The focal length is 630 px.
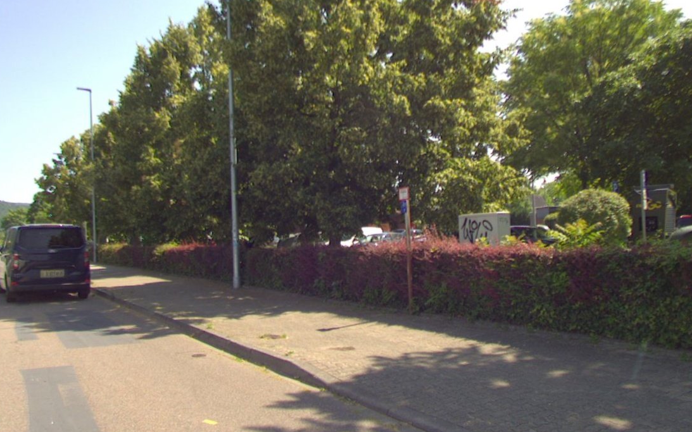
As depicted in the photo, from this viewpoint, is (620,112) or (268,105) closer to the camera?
(268,105)

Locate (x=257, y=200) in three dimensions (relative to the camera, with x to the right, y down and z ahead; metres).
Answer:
(-2.22, -0.39, 15.81)

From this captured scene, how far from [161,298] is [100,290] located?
4.01 meters

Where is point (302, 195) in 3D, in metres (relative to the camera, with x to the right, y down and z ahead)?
(-0.94, -0.41, 13.43)

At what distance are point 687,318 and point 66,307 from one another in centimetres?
1302

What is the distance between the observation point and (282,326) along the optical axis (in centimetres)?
998

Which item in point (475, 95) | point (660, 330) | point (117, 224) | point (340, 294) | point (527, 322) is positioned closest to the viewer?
point (660, 330)

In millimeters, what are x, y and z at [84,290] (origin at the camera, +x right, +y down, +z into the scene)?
(-6380, 1767, 15143)

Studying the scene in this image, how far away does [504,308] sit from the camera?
8768 mm

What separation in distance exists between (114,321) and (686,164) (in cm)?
1662

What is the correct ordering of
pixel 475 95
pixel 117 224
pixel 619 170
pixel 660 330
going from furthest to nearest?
1. pixel 117 224
2. pixel 619 170
3. pixel 475 95
4. pixel 660 330

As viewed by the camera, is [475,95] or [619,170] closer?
[475,95]

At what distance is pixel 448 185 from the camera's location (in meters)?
13.8

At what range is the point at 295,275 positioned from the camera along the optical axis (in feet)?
45.4

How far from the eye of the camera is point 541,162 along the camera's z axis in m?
25.1

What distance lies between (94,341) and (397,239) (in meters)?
5.34

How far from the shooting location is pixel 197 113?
18145 mm

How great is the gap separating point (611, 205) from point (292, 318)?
27.2 ft

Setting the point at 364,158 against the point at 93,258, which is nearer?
the point at 364,158

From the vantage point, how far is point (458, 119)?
14.8 m

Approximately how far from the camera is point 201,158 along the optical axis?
59.2ft

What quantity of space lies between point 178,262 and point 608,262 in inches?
653

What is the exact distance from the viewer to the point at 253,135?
44.7 feet
